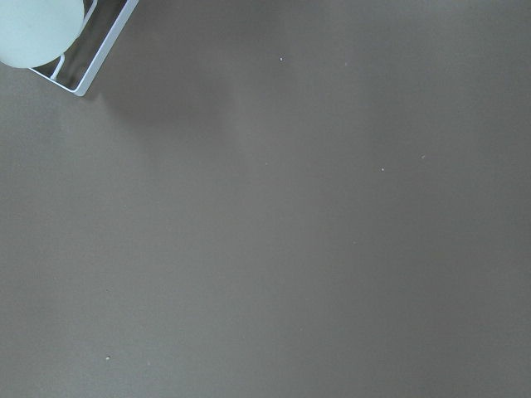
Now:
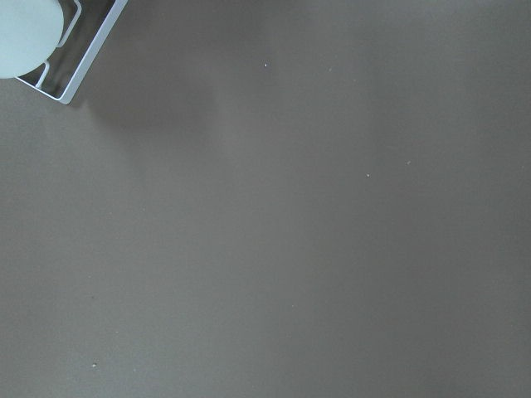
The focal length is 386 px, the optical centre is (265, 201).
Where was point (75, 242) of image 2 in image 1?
[89, 235]
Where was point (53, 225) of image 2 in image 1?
[67, 217]
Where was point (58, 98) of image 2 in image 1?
[73, 90]
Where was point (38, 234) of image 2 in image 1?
[52, 226]
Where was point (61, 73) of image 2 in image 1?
[76, 65]
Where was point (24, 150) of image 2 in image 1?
[38, 142]
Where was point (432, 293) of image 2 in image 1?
[445, 287]
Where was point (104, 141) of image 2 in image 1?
[119, 134]
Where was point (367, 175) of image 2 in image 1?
[382, 169]
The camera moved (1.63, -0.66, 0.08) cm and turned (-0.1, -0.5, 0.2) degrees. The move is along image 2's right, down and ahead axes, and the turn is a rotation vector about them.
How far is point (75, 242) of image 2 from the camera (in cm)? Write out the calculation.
Match in image 1: (89, 235)
Lens distortion: small
Without the rotation = (89, 235) rotated by (0.1, 0.5, -0.2) degrees = (93, 235)
Shift in x = 93 - 75 = 18 px
Pixels from centre = 93 - 265 = -172 px
Depth = (focal length · move right - pixels from centre · move ahead) / shift = (386 · 1.63 - (-172) · 0.08) / 18 = (629.18 - (-13.76)) / 18 = 642.94 / 18 = 35.7 cm
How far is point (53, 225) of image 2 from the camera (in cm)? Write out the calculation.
Match in image 1: (67, 217)
Lens distortion: small
Without the rotation = (67, 217) rotated by (0.1, 0.5, -0.2) degrees = (71, 217)
Shift in x = 71 - 53 = 18 px
Pixels from centre = 71 - 265 = -194 px
Depth = (focal length · move right - pixels from centre · move ahead) / shift = (386 · 1.63 - (-194) · 0.08) / 18 = (629.18 - (-15.52)) / 18 = 644.7 / 18 = 35.8 cm
